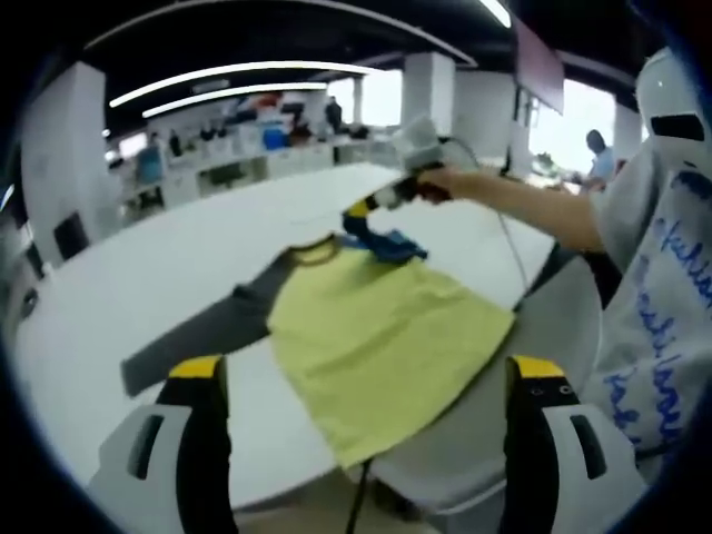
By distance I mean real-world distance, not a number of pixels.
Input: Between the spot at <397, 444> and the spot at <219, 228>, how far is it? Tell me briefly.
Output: Approximately 0.73 metres.
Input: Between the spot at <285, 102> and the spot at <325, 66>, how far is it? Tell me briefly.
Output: Approximately 1.29 metres.
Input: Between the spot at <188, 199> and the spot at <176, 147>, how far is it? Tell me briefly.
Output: Approximately 4.18 metres.
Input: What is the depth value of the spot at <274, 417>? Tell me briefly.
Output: About 0.23 metres from the camera.
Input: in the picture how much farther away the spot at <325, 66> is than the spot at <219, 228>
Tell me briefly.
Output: It's 3.36 metres farther away.
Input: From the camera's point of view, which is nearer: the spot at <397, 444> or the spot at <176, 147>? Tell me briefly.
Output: the spot at <397, 444>
